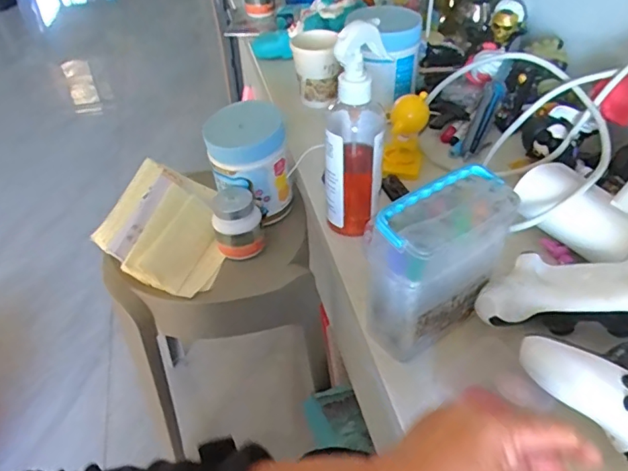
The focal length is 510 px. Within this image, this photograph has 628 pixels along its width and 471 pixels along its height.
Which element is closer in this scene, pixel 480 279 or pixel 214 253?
pixel 480 279

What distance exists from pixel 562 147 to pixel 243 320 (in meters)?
0.410

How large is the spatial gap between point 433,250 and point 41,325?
100.2 centimetres

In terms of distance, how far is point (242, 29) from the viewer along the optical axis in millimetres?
978

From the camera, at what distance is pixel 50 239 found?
128.5 cm

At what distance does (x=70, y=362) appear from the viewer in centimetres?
105.5

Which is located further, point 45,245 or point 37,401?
point 45,245

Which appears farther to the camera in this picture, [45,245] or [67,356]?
[45,245]

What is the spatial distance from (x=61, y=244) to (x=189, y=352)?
0.484 m

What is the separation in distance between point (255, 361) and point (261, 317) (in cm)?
54.2

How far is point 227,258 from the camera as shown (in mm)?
633

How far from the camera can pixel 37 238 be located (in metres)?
1.294

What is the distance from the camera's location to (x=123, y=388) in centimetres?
103.4

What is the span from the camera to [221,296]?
1.901 ft

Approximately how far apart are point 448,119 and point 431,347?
0.353 m

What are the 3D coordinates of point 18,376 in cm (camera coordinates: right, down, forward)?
(-59.0, 28.0, 102.7)

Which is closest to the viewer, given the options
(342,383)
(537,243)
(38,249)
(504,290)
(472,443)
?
(472,443)

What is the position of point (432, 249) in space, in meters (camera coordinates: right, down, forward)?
(0.083, 0.010, 0.362)

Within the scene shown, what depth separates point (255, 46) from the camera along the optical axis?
862mm

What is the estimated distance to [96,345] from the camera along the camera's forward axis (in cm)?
109.7

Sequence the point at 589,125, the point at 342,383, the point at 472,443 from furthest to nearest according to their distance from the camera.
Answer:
the point at 342,383
the point at 589,125
the point at 472,443

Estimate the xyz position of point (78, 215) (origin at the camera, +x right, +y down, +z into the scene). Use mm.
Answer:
(-619, -54, 1352)

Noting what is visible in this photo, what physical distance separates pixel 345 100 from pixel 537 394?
0.287 m
